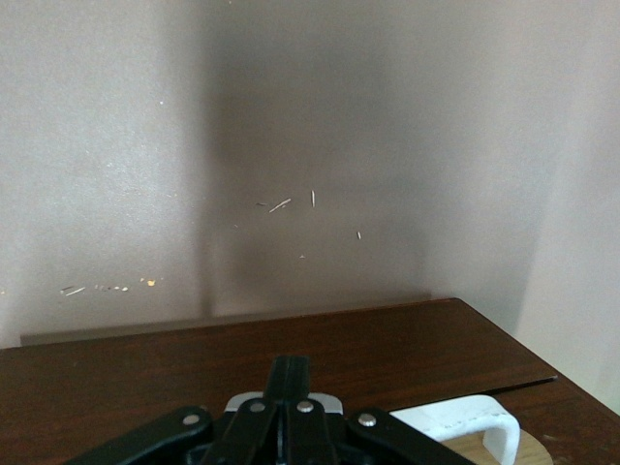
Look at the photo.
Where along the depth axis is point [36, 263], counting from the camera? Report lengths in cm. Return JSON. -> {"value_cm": 22.8}
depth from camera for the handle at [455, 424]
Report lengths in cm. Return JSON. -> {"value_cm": 14.9}
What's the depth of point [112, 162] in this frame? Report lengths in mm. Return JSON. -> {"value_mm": 223}
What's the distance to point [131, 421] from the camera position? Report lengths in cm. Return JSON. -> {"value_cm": 17.9}
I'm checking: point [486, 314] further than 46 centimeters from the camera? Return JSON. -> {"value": false}
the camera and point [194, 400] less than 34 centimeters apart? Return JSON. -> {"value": true}
